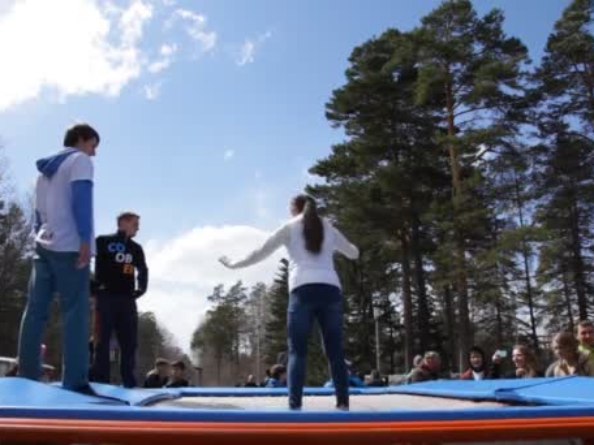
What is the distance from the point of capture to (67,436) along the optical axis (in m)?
1.34

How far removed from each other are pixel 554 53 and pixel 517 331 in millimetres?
17397

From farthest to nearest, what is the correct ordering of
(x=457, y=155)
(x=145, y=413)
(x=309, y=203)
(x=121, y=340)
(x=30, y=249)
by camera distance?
(x=30, y=249), (x=457, y=155), (x=121, y=340), (x=309, y=203), (x=145, y=413)

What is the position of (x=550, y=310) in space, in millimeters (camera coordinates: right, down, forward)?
(13732, 4768, 29676)

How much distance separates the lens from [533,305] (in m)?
31.0

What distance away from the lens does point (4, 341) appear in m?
31.0

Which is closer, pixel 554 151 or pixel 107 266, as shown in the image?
pixel 107 266

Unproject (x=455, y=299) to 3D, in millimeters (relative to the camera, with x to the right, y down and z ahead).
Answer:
(6577, 3223, 22678)

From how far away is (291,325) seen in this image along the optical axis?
134 inches

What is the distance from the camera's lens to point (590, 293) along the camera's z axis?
87.9 ft

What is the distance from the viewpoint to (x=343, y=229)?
919 inches

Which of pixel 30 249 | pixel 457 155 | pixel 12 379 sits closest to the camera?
pixel 12 379

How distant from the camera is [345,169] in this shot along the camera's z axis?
23.7 m

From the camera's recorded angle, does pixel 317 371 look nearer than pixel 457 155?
No

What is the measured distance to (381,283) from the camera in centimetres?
2983

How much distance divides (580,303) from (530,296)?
510cm

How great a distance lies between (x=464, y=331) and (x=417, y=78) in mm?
10220

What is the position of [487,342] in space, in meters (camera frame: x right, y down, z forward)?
(12.12, 7.66, 34.71)

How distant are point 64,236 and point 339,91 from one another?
21878 mm

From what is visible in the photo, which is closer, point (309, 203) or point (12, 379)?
point (12, 379)

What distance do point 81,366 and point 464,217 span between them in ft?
57.4

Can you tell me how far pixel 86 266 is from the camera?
3.15 m

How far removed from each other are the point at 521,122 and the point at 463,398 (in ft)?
62.8
